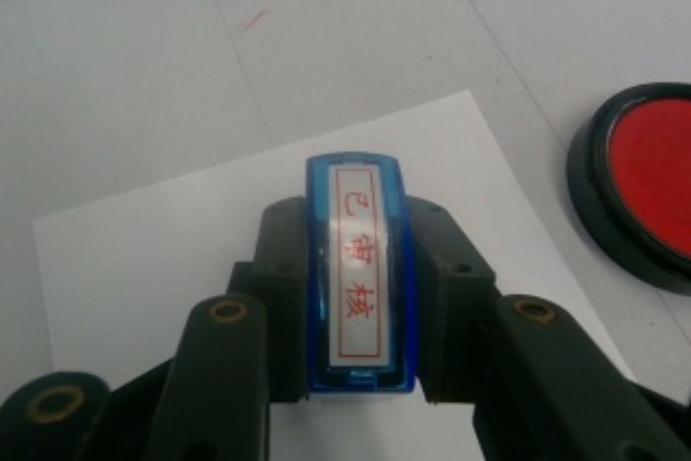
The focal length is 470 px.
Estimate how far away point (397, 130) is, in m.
0.16
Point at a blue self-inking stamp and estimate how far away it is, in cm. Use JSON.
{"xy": [362, 340], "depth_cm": 8.6}
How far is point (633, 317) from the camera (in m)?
0.14
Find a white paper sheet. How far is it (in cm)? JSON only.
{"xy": [139, 249], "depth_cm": 14.0}
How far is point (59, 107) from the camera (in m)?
0.16
